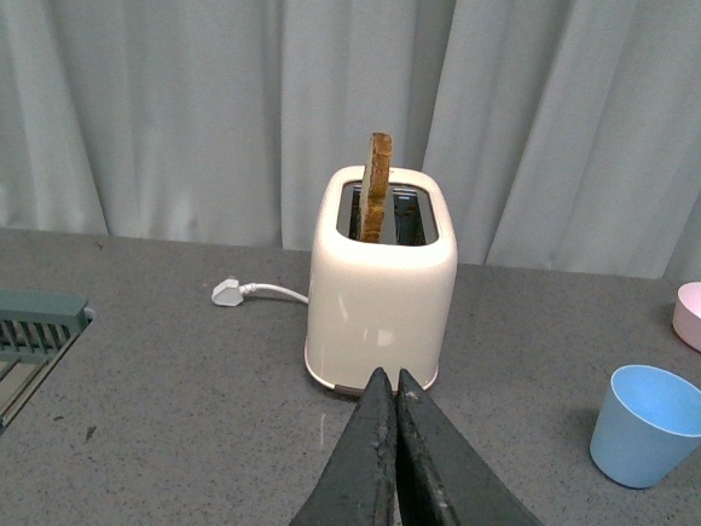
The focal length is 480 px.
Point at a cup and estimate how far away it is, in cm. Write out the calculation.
Position in the image: (639, 451)
Endpoints: (599, 467), (685, 381)
Size in the image = sqrt((685 - 599)^2 + (467 - 381)^2) = 122 px
Physical size: about 10.4 cm
Distance = focal length * physical size / size in the image = 480 * 10.4 / 122 = 40.9 cm
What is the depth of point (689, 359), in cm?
56.4
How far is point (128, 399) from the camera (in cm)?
46.7
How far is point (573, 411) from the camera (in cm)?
48.3
